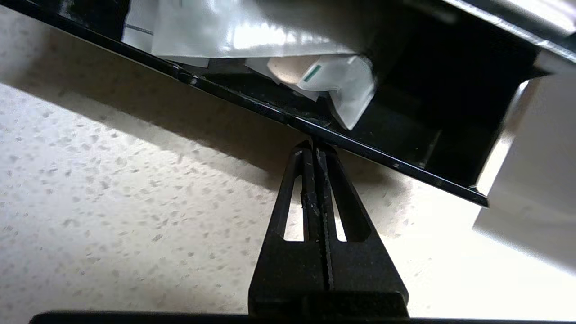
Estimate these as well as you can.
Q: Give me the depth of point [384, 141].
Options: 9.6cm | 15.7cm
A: 15.7cm
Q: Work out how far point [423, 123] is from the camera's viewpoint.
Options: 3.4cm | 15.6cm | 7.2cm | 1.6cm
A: 15.6cm
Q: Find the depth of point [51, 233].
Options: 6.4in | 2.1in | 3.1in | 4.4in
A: 6.4in
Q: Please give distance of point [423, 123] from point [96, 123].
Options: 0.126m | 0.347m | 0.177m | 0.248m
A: 0.177m
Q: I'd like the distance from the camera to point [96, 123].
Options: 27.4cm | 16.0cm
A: 16.0cm
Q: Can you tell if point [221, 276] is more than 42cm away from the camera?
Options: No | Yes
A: No
